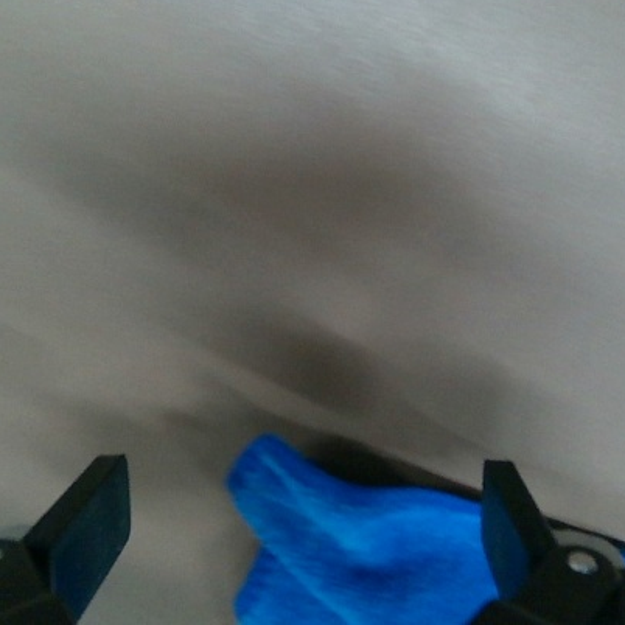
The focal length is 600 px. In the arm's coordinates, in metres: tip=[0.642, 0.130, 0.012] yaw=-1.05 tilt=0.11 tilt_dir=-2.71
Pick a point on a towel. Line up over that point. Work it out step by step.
Towel: pixel (363, 540)
Where the gripper would land: (312, 462)
Gap right in the picture: about 0.014 m
Gap up in the picture: about -0.024 m
Picture right, in the arm's axes = (cos(yaw), sin(yaw)) = (cos(-1.05), sin(-1.05)) = (0.498, -0.867)
Picture up, in the arm's axes = (-sin(yaw), cos(yaw)) = (0.867, 0.498)
Move = gap right * picture right + gap up * picture up = 0.014 * (0.498, -0.867) + (-0.024) * (0.867, 0.498) = (-0.014, -0.024) m
New position = tip + move = (0.642, 0.130) + (-0.014, -0.024) = (0.628, 0.106) m
Distance to move = sqrt((-0.014)^2 + (-0.024)^2) = 0.028 m
Lined up before the move (within 0.02 m)? 0.028 >= 0.02, so no
